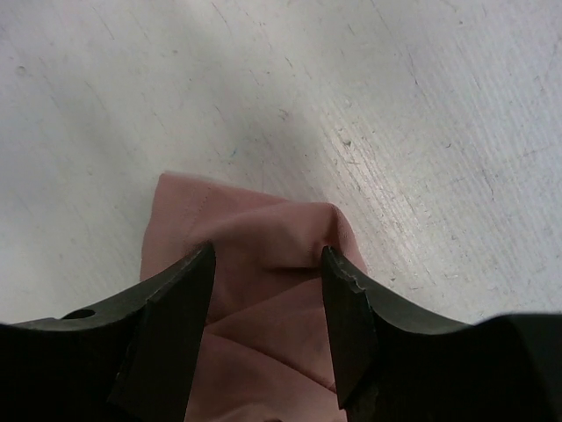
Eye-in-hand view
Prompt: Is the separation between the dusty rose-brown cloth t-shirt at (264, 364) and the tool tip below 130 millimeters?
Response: Yes

